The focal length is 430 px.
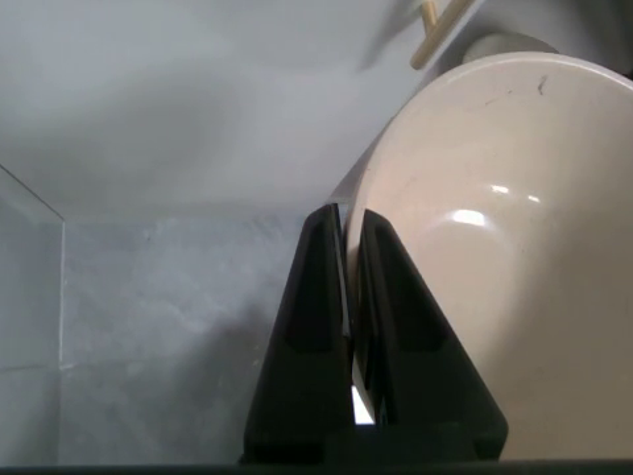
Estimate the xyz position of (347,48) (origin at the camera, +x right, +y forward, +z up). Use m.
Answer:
(0.024, 0.332, 0.146)

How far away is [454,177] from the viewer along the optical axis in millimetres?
173

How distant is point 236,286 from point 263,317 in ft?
0.249

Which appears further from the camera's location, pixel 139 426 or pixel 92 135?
pixel 139 426

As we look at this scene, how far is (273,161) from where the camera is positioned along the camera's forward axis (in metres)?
0.548

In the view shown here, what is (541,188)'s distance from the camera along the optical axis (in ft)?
0.593

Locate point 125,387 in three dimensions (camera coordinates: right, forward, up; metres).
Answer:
(-0.327, 0.728, -0.257)

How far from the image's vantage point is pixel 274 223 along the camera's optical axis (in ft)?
2.752

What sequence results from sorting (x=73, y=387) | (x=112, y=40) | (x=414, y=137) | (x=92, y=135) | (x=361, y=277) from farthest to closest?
(x=73, y=387) > (x=92, y=135) > (x=112, y=40) > (x=414, y=137) > (x=361, y=277)

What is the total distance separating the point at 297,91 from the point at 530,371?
301 millimetres

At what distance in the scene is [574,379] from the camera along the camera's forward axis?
0.169 m

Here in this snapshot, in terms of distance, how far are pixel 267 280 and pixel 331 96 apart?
0.478 m

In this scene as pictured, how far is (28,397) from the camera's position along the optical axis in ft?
1.925

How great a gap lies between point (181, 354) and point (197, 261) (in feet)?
0.549

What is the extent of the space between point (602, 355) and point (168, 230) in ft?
2.388

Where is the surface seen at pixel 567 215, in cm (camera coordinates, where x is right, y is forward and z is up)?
(10.7, 18.2, 0.9)

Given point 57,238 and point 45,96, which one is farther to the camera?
point 57,238

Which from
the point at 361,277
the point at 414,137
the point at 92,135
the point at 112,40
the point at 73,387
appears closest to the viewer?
the point at 361,277

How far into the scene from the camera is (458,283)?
0.587ft

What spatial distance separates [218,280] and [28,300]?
0.298 meters

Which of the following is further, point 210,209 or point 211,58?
point 210,209

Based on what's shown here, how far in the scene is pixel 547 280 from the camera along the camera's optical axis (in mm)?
184

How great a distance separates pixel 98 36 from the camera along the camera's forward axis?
11.25 inches
